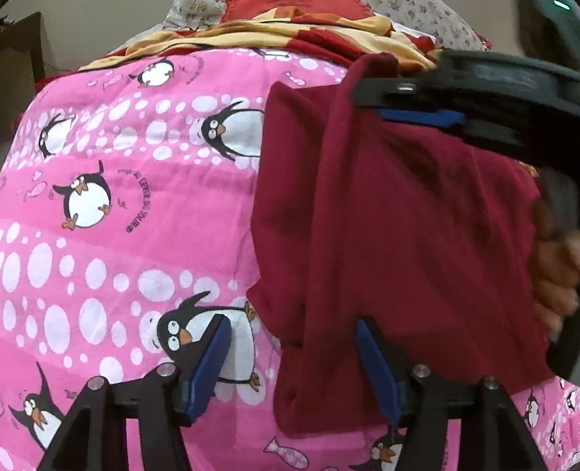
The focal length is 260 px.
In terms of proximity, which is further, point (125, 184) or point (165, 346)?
point (125, 184)

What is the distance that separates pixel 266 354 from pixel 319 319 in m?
0.035

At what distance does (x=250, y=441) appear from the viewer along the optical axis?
0.091m

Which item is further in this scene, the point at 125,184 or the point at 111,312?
the point at 125,184

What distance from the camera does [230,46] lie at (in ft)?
0.654

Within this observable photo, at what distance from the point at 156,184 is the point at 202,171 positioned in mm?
31

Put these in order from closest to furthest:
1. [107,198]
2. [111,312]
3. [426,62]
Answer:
[111,312]
[107,198]
[426,62]

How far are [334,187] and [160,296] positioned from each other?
0.105m

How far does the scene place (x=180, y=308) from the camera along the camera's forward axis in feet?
0.377

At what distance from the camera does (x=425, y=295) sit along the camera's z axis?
0.130 m

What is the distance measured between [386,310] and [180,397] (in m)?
0.104

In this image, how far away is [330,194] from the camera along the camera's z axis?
12.6cm

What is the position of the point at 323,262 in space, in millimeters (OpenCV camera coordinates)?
(16, 12, 117)

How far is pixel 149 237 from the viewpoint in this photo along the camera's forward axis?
124mm

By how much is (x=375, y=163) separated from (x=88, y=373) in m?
0.199

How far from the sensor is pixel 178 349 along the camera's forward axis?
105mm

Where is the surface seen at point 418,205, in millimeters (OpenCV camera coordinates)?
(83, -21, 150)

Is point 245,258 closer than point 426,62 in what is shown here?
Yes

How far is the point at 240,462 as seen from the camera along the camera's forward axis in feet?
0.272

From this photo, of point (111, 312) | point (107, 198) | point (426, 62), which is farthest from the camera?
point (426, 62)

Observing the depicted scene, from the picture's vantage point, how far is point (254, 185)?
162 millimetres

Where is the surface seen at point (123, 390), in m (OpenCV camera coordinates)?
(-0.059, 0.052, 0.062)

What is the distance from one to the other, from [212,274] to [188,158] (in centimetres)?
8.2
